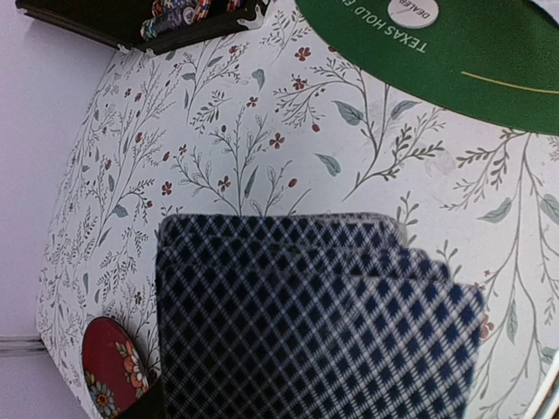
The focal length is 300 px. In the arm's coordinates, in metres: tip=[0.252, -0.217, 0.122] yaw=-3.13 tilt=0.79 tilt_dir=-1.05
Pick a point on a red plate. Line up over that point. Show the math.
Red plate: pixel (113, 366)
Where the gripper would land: (352, 312)
Gap right in the picture ≈ -0.284 m
Gap up in the picture ≈ -0.098 m
Picture right, in the arm's axes = (cos(yaw), sin(yaw)) = (cos(-3.13), sin(-3.13)) = (-1.000, -0.012)
Picture up, in the arm's axes = (-sin(yaw), cos(yaw)) = (0.012, -1.000)
Move = gap right × picture right + gap up × picture up = -0.284 × (-1.000, -0.012) + (-0.098) × (0.012, -1.000) = (0.283, 0.101) m
Goal = tip + move = (0.252, -0.217) + (0.283, 0.101) = (0.535, -0.116) m
Distance to move = √(0.283² + 0.101²) = 0.300 m
Lined up before the move (within 0.02 m)? 0.300 ≥ 0.02, so no
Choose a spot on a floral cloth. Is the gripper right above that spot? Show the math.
Floral cloth: pixel (253, 122)
Where the gripper would land: (352, 312)
Gap right in the picture ≈ -0.082 m
Gap up in the picture ≈ 0.166 m
Picture right, in the arm's axes = (cos(yaw), sin(yaw)) = (cos(-3.13), sin(-3.13)) = (-1.000, -0.012)
Picture up, in the arm's axes = (-sin(yaw), cos(yaw)) = (0.012, -1.000)
Move = gap right × picture right + gap up × picture up = -0.082 × (-1.000, -0.012) + 0.166 × (0.012, -1.000) = (0.084, -0.165) m
Goal = tip + move = (0.252, -0.217) + (0.084, -0.165) = (0.336, -0.382) m
Distance to move = √(0.084² + (-0.165)²) = 0.185 m
Lined up (within 0.02 m)? 0.185 ≥ 0.02, so no
